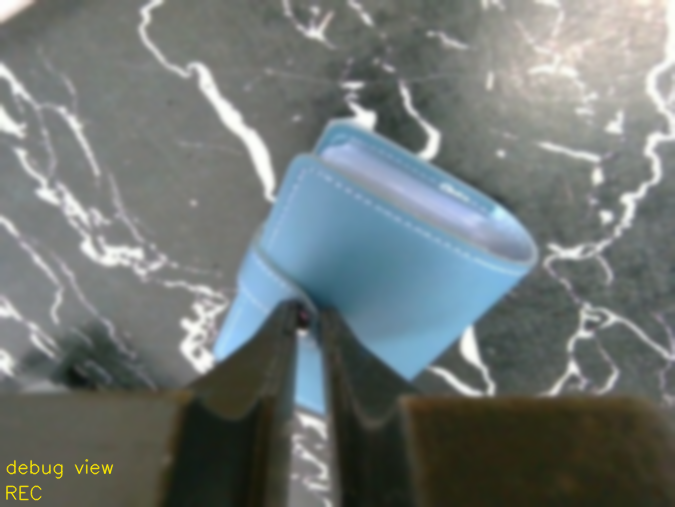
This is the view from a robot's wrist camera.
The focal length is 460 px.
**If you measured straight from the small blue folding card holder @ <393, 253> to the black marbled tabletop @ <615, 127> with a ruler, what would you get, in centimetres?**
6.9 centimeters

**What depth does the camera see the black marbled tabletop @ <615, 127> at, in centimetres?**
12.7 centimeters

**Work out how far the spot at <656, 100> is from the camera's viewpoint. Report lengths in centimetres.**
12.1 centimeters

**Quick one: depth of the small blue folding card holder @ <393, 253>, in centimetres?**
13.0 centimeters

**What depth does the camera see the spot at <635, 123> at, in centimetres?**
12.6 centimeters

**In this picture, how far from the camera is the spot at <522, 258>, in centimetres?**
13.1 centimeters

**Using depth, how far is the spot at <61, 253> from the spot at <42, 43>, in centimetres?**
9.7 centimeters

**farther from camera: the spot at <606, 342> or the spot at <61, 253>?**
The spot at <61, 253>

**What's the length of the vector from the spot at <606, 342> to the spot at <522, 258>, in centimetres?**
7.2 centimeters

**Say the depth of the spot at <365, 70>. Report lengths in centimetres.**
13.1 centimeters

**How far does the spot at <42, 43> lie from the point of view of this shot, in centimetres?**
14.4 centimeters

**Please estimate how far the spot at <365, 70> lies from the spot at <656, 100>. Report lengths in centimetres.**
7.6 centimeters

